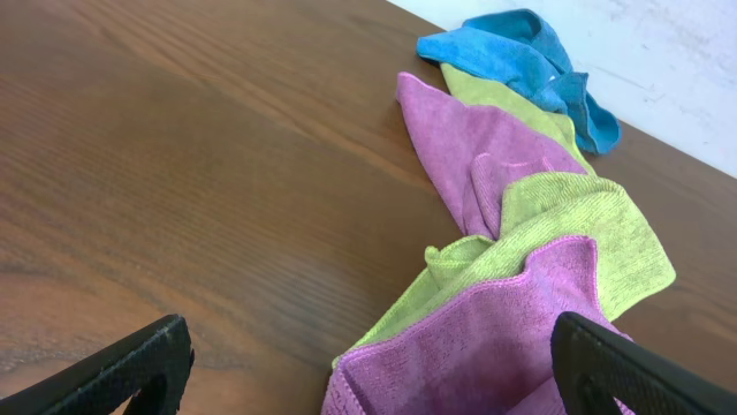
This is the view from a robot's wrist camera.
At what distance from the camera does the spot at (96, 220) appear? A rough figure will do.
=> 21 centimetres from the camera.
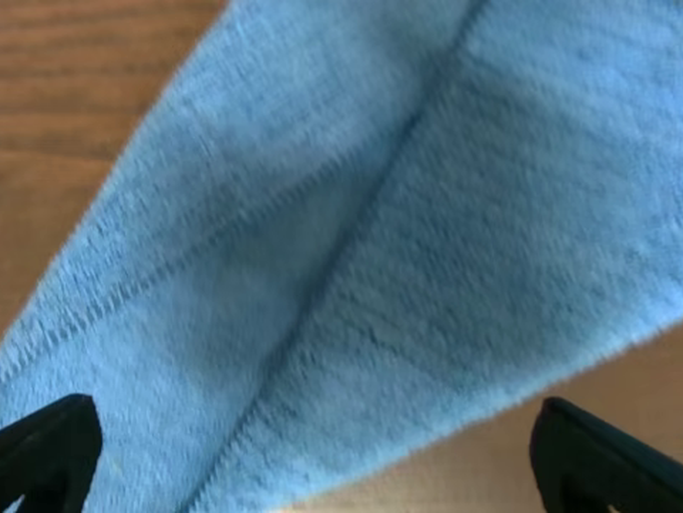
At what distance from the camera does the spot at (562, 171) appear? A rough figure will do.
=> 14 centimetres from the camera.
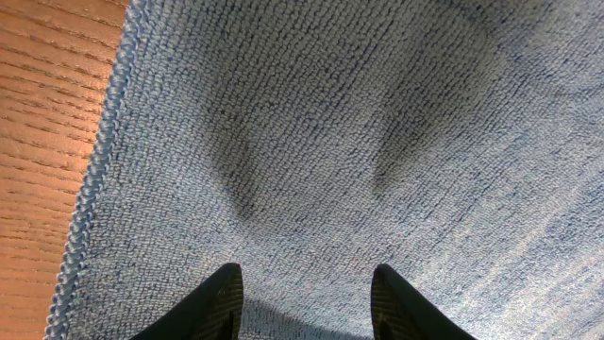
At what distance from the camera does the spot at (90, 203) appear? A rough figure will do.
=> 10 centimetres from the camera.
